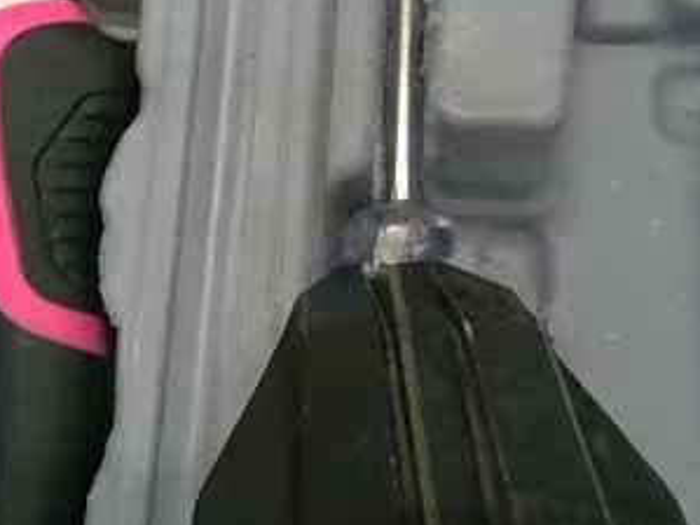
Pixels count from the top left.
What distance is the thin screwdriver at [403, 15] from the camera at, in centimetres? Digits only. 11.3
Which of the surface at [574, 64] and the surface at [235, 385] is at the greater distance from the camera? surface at [574, 64]
Straight-line distance, the thin screwdriver at [403, 15] to the surface at [235, 385], in centimetres? Digits only. 4.9
Does the surface at [321, 432] or the surface at [453, 22] sit farther from the camera? surface at [453, 22]
Find the depth of the surface at [619, 364]. Use centimetres. Digits only. 10.9
From the surface at [619, 364], how far is the surface at [453, 22], in centimetres? Digits only. 4.5
In this picture, how far from the camera is the surface at [476, 191], in centimetres? Digits only. 11.3
